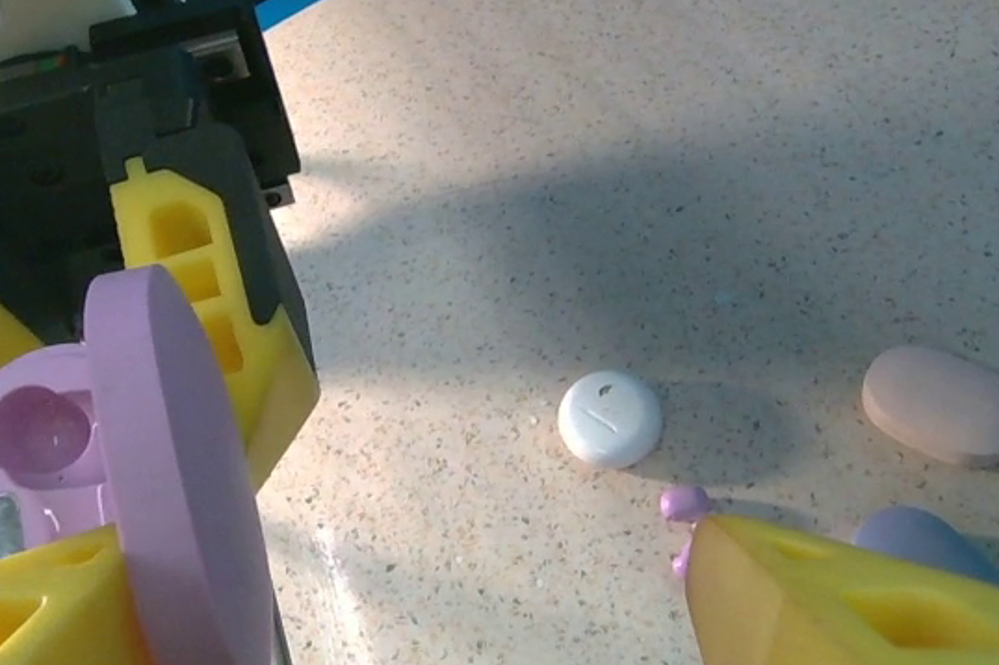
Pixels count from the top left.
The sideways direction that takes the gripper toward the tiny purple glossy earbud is right.
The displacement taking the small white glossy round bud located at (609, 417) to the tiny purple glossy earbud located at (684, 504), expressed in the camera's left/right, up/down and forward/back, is 0.027 m right, 0.035 m down and 0.025 m back.
